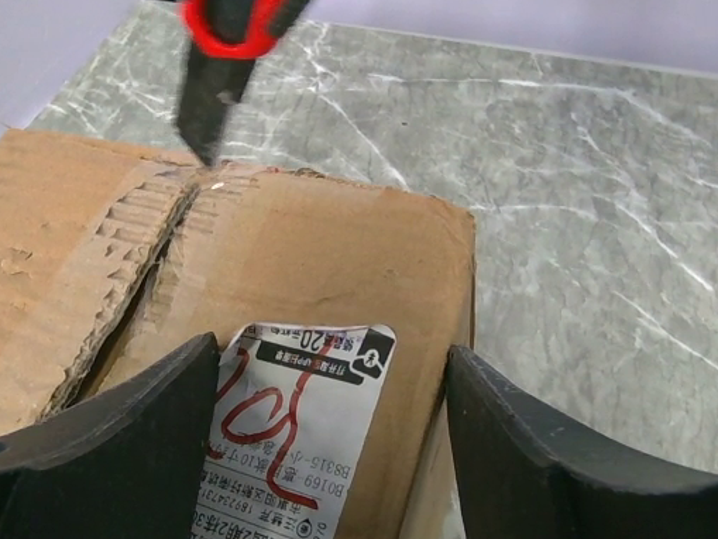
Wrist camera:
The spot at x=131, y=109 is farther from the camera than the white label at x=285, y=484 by 37.0 cm.
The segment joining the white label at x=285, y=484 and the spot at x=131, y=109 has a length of 45.8 cm.
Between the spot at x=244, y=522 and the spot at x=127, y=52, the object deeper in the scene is the spot at x=127, y=52.
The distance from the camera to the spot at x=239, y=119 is 47.3 cm.
